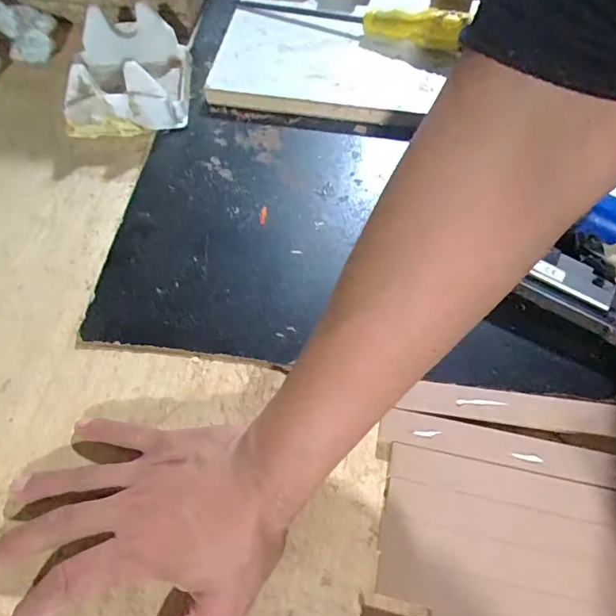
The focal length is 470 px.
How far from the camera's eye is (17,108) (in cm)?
41.8

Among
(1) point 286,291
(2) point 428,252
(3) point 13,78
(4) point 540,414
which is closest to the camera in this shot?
(2) point 428,252

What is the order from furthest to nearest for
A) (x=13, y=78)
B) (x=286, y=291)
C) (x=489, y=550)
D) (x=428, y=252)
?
(x=13, y=78) → (x=286, y=291) → (x=489, y=550) → (x=428, y=252)

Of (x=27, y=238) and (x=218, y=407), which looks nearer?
(x=218, y=407)

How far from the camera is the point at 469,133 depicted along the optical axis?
15.6cm

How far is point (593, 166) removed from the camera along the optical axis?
16.3cm

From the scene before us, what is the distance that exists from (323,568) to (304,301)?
168 millimetres

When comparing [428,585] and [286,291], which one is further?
[286,291]

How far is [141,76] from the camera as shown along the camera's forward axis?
14.98 inches

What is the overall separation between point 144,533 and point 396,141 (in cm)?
35.6

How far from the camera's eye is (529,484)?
27.4cm

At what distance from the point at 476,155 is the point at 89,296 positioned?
0.933 feet

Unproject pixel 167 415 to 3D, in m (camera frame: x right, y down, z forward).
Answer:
(-0.090, 0.069, 0.299)

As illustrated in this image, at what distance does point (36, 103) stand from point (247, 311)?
29.4 centimetres

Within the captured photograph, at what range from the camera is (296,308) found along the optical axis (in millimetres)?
335

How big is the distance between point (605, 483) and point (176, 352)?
27.9cm

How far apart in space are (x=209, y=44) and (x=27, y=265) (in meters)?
0.29

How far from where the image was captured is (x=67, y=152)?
40.1 cm

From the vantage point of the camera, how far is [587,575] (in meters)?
0.25

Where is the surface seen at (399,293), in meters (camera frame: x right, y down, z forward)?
(0.036, -0.006, 0.184)

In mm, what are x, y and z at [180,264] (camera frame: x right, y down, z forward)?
(-95, -32, 348)

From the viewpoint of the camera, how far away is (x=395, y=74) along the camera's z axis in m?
0.43

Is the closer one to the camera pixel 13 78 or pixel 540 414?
pixel 540 414
